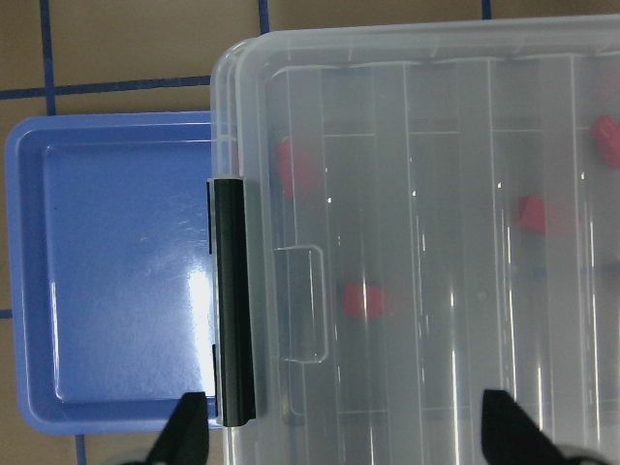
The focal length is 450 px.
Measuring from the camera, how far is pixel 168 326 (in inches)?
19.22

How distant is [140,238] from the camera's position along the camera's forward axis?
0.486 m

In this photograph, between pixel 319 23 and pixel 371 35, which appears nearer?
pixel 371 35

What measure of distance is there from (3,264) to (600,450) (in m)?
0.580

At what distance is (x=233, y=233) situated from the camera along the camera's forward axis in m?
0.316

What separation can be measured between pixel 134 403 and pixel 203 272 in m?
0.161

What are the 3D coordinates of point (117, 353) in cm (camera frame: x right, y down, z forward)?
(-21.4, 13.2, 48.7)

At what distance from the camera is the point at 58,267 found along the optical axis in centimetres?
48.5

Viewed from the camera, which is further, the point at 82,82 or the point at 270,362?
the point at 82,82

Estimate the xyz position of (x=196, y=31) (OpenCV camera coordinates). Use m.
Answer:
(-0.128, -0.219, 0.488)

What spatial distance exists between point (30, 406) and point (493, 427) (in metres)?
0.497

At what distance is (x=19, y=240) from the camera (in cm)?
46.2

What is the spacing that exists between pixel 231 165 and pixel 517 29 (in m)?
0.214

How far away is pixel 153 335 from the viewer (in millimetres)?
488

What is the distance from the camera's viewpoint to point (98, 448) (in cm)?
49.0

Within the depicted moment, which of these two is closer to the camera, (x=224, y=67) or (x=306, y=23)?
(x=224, y=67)

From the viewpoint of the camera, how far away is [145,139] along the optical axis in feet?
1.580

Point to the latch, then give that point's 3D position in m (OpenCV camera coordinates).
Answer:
(232, 300), at (-0.057, 0.049, 0.317)

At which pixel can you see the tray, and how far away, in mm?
[116,282], 486 mm
